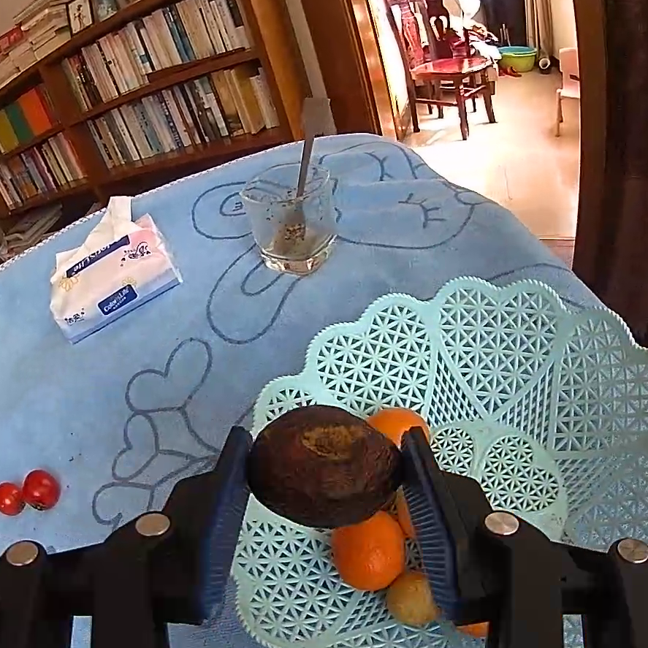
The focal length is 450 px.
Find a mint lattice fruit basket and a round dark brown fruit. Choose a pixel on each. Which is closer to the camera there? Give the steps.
Mint lattice fruit basket: at (540, 401), depth ≈ 21.7 cm
Round dark brown fruit: at (321, 467), depth ≈ 10.4 cm
Comparison: 10.4 < 21.7
Closer to the camera: round dark brown fruit
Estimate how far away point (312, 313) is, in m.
0.334
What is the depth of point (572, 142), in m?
2.112
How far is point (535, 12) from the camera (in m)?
3.061
